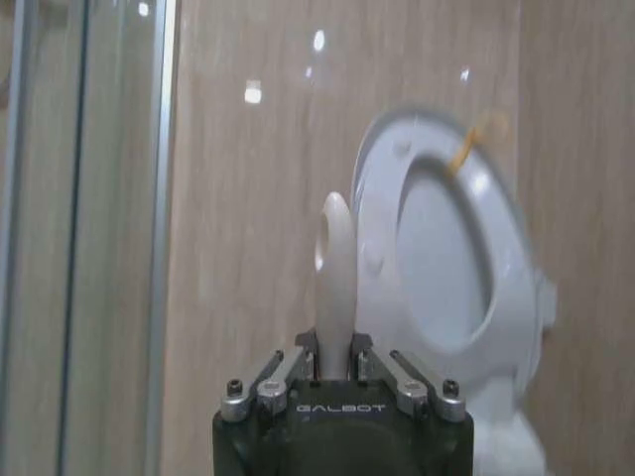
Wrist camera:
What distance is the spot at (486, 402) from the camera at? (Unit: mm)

575 millimetres

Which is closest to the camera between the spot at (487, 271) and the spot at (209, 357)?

The spot at (487, 271)

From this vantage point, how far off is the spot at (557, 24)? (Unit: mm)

934 millimetres

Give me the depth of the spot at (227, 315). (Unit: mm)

825 millimetres

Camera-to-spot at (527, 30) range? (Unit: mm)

1036 millimetres

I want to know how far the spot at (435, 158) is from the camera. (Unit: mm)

693 millimetres

